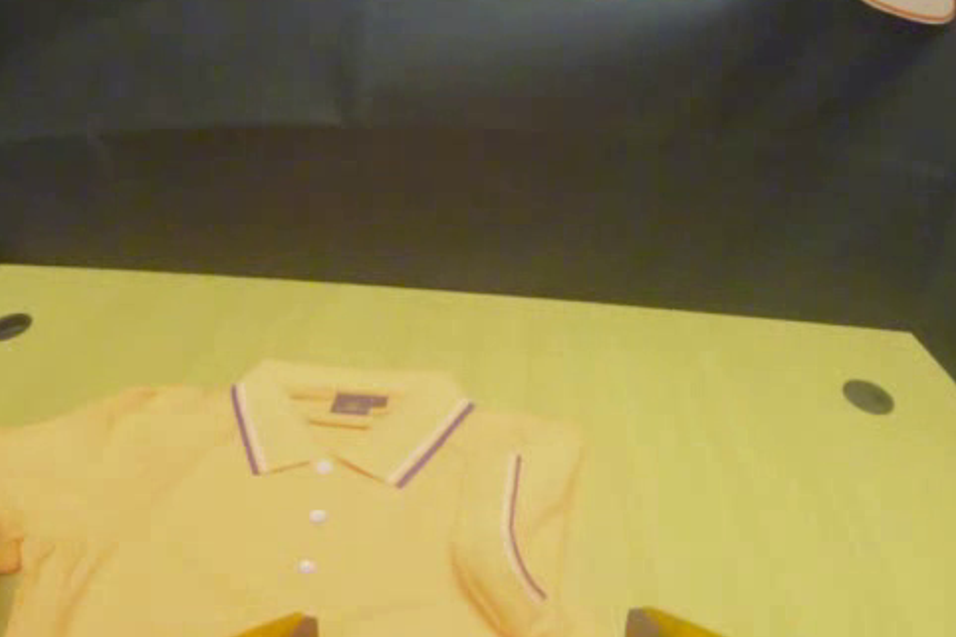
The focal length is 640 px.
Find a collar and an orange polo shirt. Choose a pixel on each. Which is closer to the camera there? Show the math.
Collar: at (401, 407), depth ≈ 42.0 cm
Orange polo shirt: at (322, 491), depth ≈ 35.5 cm
Comparison: 35.5 < 42.0
Closer to the camera: orange polo shirt
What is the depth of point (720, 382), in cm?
49.1
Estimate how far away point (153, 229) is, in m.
0.589
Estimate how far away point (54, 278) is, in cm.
58.3
